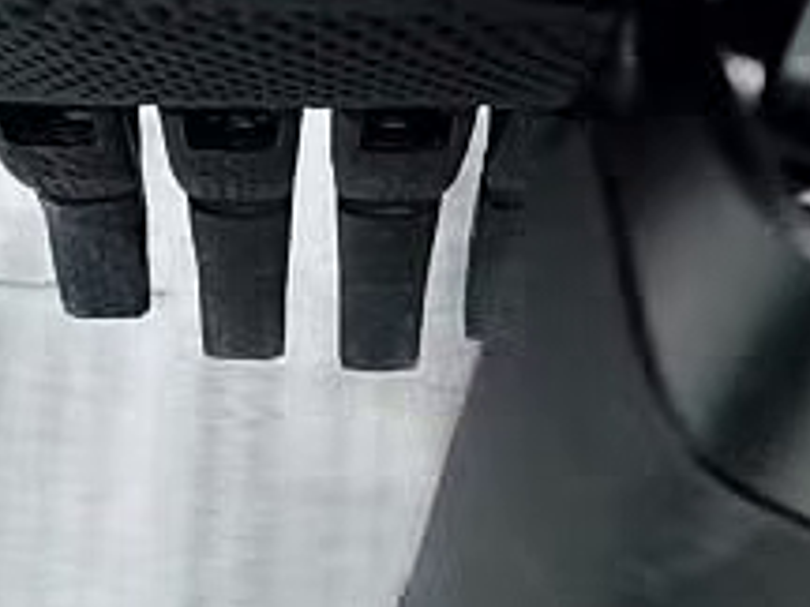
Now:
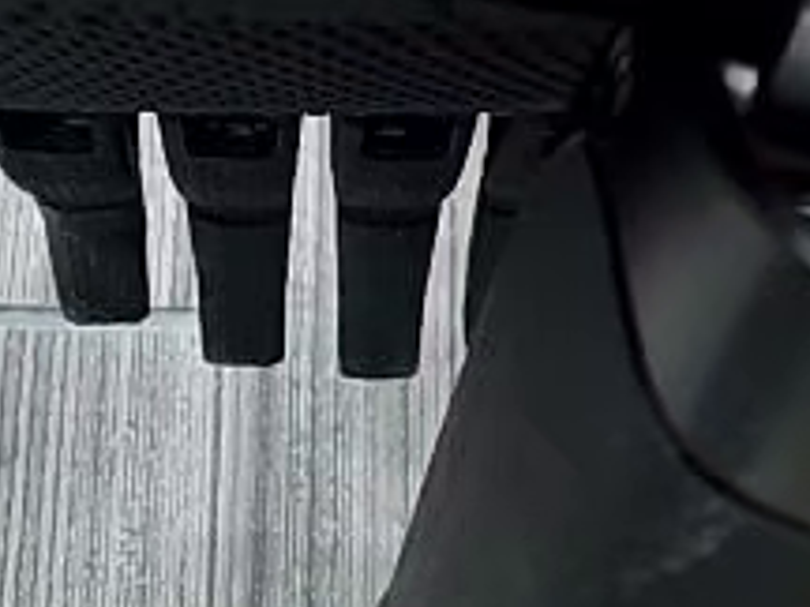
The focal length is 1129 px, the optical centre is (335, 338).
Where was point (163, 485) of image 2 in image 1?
[114, 456]
